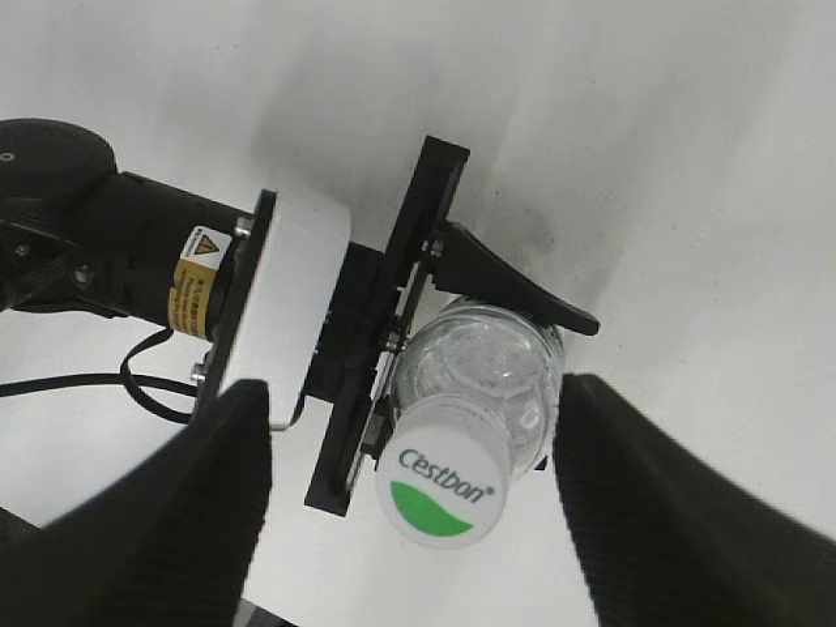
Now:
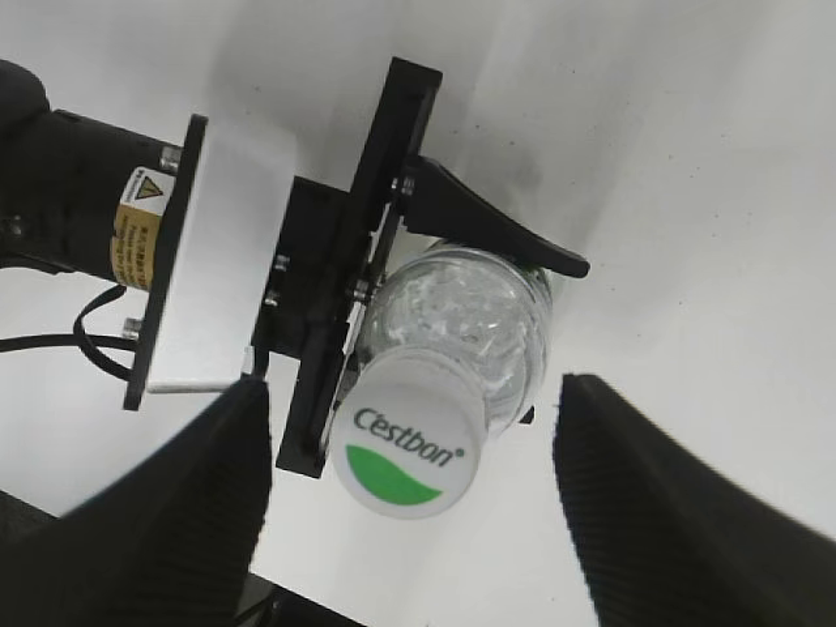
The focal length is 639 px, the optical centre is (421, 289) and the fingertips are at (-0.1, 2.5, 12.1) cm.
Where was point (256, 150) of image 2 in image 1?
[319, 221]
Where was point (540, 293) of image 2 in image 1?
[554, 347]
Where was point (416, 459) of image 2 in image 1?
[452, 495]
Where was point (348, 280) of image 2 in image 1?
[381, 331]
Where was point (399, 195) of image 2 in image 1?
[428, 256]
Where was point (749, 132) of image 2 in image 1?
[743, 208]
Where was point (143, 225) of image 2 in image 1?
[199, 277]
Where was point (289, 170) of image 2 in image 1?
[345, 238]
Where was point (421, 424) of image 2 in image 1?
[456, 464]
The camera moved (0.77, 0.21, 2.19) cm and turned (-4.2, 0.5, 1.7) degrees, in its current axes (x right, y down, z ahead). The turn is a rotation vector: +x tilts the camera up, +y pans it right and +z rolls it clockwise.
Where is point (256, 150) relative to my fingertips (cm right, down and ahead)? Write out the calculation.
In image 1: (319, 221)
Lens distortion: small
Corrected for the turn = (319, 221) rotated by (4.2, -0.5, -1.7) degrees = (309, 176)
Shift in x = 309 - 256 = 53 px
Pixels from centre = 309 - 421 = -112 px
Depth = (focal length * move right - pixels from centre * move ahead) / shift = (639 * 0.77 - (-112) * 2.19) / 53 = (492.03 - (-245.28)) / 53 = 737.31 / 53 = 13.9 cm
Right of the camera = (x - centre x) * depth / focal length = (256 - 421) * 13.9 / 639 = -3.6 cm
Down from the camera = (y - centre y) * depth / focal length = (150 - 289) * 13.9 / 639 = -3.0 cm
From the fingertips = (right, down, depth) - fingertips = (-3.6, -3.0, 13.9) - (-0.1, 2.5, 12.1) = (-3.5, -5.5, 1.8) cm
Between the fingers? no
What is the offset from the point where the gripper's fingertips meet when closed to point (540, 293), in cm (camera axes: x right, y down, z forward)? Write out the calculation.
In image 1: (554, 347)
Lens distortion: small
Corrected for the turn = (554, 347) rotated by (4.2, -0.5, -1.7) degrees = (549, 296)
Shift in x = 549 - 540 = 9 px, too small to triangulate
Depth by eye ~ 21.2 cm
Right of the camera = (x - centre x) * depth / focal length = (540 - 421) * 21.2 / 639 = 3.9 cm
Down from the camera = (y - centre y) * depth / focal length = (293 - 289) * 21.2 / 639 = 0.1 cm
From the fingertips = (right, down, depth) - fingertips = (3.9, 0.1, 21.2) - (-0.1, 2.5, 12.1) = (4.0, -2.4, 9.1) cm
Between the fingers? no
